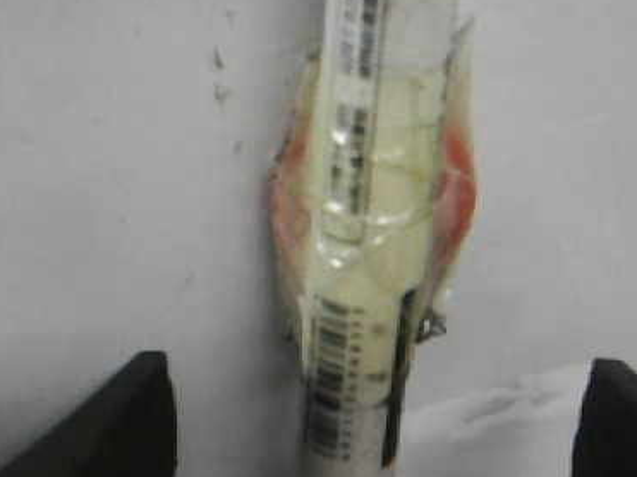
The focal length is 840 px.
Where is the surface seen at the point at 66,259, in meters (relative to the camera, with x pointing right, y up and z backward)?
(-0.036, -0.003, -0.124)

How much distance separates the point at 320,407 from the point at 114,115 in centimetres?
4.8

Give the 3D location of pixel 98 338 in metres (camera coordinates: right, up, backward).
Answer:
(-0.032, -0.015, -0.130)

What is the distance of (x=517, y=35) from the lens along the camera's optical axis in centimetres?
11.8

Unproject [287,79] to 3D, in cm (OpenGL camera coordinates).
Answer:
(-0.4, 2.2, -11.7)

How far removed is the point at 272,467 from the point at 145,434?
1.82 inches

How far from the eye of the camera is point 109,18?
11.1 cm

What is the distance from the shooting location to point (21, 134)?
116 millimetres

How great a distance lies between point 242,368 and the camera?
13.6 cm

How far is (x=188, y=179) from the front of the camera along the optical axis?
4.77 inches

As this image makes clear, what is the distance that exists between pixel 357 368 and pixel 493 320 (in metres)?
0.036

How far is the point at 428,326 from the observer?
5.17 inches

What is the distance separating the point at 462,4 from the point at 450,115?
0.051 feet

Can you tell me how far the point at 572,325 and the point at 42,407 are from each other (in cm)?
8.5

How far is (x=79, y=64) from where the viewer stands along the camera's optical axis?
0.371 ft

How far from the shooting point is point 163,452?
0.365 ft

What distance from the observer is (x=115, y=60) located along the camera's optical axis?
0.113 metres

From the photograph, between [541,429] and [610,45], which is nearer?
[610,45]

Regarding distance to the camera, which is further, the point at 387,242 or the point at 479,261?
the point at 479,261

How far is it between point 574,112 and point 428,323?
39 mm

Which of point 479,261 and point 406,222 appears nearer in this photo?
point 406,222
